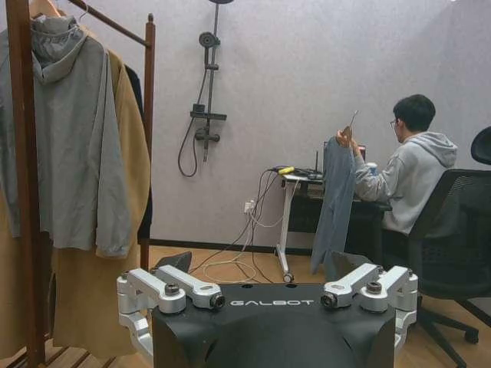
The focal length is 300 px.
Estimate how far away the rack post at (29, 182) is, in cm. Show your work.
Real span ≈ 5.7 cm
Edge pixels: (18, 184), (37, 182)
Span in pixels = √((37 - 18)² + (184 - 182)²) = 19 px
Depth = focal length × real span / span in pixels = 300 × 5.7 / 19 = 90.0 cm
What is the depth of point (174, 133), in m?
2.431
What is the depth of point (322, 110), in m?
2.449
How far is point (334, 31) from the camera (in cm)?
234.2
